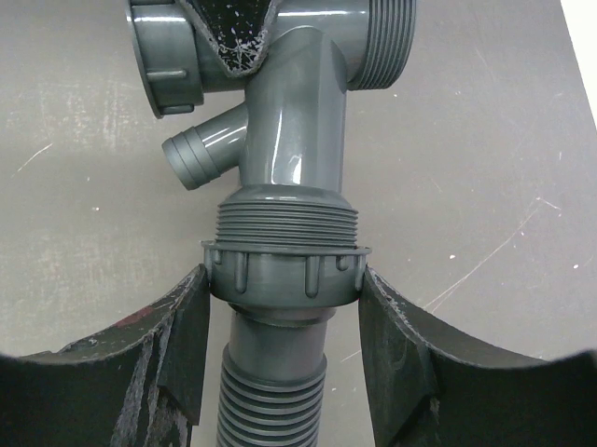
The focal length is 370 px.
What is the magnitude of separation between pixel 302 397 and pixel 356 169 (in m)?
0.233

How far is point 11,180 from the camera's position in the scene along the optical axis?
23.2 cm

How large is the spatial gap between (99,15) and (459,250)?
1.209ft

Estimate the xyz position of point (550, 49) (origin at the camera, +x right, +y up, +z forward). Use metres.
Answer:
(0.335, 0.235, 0.479)

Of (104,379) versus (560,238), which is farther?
(560,238)

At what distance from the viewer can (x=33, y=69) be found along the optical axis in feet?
0.810

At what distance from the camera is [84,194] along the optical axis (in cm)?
24.6

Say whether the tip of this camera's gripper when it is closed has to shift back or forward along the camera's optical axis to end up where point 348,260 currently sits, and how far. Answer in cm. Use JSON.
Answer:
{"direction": "back", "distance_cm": 1.9}

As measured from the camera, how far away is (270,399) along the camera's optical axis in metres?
0.132

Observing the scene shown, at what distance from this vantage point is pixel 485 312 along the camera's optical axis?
1.178ft

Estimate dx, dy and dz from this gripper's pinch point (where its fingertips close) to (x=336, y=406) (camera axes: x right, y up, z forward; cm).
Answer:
(3.3, -12.2, 13.7)

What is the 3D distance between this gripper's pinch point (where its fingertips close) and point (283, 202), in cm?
3.8

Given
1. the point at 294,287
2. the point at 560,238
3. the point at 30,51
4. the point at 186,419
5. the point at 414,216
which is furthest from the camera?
the point at 560,238

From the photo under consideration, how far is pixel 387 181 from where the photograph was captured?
0.342 metres

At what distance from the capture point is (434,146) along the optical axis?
1.219 ft

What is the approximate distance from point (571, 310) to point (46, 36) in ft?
1.828

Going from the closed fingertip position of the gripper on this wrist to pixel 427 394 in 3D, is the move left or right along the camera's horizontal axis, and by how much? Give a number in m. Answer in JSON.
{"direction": "right", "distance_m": 0.029}

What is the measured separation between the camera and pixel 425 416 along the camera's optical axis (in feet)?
0.239

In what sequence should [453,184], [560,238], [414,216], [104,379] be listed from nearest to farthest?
1. [104,379]
2. [414,216]
3. [453,184]
4. [560,238]

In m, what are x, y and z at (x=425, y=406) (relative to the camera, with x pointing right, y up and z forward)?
(0.026, -0.036, 0.073)

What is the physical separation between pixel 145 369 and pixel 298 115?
0.097 meters

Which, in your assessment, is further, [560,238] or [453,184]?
[560,238]

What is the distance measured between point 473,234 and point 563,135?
21.8 centimetres

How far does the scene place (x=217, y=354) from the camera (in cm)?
26.1

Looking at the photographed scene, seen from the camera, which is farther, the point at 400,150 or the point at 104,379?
the point at 400,150

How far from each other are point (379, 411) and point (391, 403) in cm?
1.4

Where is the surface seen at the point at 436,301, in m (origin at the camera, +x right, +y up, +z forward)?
(0.128, -0.070, 0.339)
